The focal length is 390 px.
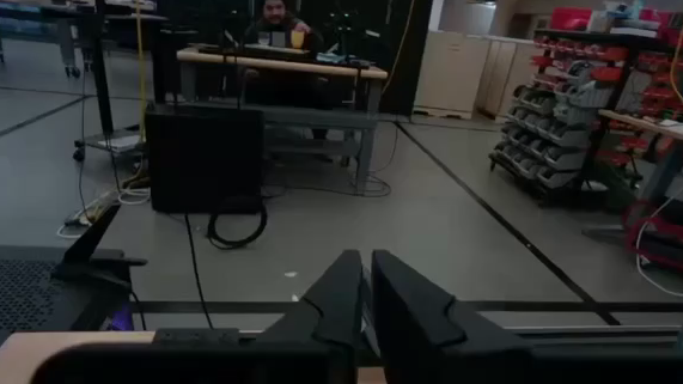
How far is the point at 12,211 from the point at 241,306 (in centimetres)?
127.5

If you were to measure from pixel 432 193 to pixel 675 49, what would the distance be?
188.5 centimetres

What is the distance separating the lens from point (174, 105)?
209.1 cm

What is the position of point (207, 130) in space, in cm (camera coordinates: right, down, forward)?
(-70.1, -31.8, 202.3)

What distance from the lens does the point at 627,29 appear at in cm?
267.6

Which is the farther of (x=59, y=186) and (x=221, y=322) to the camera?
(x=59, y=186)

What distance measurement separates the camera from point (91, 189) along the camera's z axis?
2.15 m

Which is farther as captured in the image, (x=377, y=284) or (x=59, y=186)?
(x=59, y=186)

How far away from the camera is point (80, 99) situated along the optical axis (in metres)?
3.70

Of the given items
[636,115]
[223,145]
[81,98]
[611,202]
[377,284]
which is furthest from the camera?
[81,98]

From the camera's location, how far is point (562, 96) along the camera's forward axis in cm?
303.9

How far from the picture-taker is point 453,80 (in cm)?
551.3

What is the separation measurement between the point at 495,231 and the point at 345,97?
54.24 inches

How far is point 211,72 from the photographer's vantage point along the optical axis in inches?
94.23

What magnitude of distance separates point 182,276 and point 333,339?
1804mm

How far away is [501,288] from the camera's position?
204.4cm

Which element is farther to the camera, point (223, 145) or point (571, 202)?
point (571, 202)

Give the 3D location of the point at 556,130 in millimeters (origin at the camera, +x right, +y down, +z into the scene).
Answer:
(1710, -483, 3104)

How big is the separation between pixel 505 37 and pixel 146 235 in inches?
209.05

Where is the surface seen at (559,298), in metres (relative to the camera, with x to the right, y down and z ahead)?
(1.149, 0.563, 2.032)

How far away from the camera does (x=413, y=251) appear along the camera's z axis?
2264 millimetres

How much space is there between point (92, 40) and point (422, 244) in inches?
91.52

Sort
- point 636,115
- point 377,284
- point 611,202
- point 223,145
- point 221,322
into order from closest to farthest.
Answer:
point 377,284 < point 221,322 < point 223,145 < point 636,115 < point 611,202
